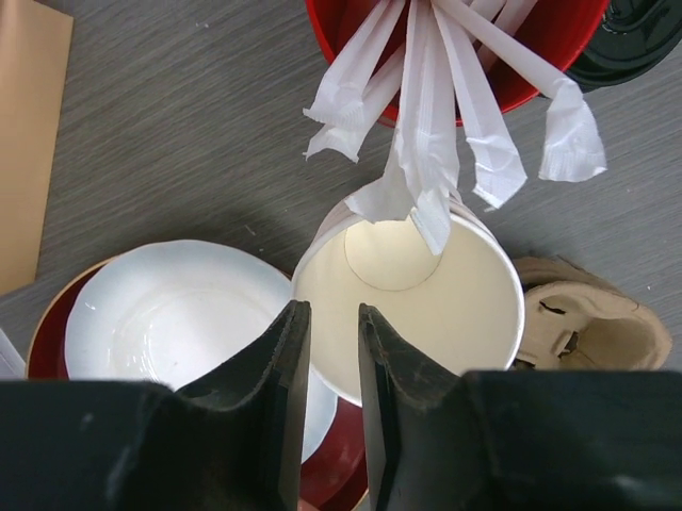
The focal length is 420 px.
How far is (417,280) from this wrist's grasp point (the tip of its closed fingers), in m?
0.108

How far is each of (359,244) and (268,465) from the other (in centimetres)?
18.6

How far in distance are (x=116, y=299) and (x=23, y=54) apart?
0.169m

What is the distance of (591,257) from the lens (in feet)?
1.017

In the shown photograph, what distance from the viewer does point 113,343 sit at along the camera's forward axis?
0.321 meters

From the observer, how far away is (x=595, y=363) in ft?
0.879

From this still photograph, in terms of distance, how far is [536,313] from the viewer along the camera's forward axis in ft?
0.921

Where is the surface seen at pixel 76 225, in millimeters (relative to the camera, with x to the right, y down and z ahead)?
(-212, -26, 331)

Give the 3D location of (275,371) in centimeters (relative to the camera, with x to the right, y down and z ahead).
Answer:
(-1.4, 2.3, 8.6)

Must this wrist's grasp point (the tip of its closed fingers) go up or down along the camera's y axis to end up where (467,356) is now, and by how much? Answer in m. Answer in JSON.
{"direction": "down", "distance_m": 0.024}

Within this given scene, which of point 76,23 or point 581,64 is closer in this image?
point 581,64

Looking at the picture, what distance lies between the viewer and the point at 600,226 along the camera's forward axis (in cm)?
30.4

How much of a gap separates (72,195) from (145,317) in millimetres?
112

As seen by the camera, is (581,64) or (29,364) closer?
(581,64)

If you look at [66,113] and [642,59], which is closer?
[642,59]

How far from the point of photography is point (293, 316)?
0.125m

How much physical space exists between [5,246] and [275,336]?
303 mm

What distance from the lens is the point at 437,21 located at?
15.3 centimetres

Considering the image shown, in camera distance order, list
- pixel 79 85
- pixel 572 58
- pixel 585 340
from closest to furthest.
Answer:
1. pixel 572 58
2. pixel 585 340
3. pixel 79 85

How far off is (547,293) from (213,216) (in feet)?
0.776

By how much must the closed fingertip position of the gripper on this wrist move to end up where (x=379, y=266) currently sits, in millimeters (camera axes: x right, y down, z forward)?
(26, -13, 100)

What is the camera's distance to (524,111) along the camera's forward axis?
0.285m

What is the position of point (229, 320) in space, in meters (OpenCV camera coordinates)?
(-0.088, 0.050, 0.328)

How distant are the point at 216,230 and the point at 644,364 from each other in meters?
0.300

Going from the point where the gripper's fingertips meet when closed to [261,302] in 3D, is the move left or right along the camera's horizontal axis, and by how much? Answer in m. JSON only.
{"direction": "left", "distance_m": 0.054}

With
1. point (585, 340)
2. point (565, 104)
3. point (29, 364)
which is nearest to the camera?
point (565, 104)

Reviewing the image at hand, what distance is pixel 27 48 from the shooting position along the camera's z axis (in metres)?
0.262
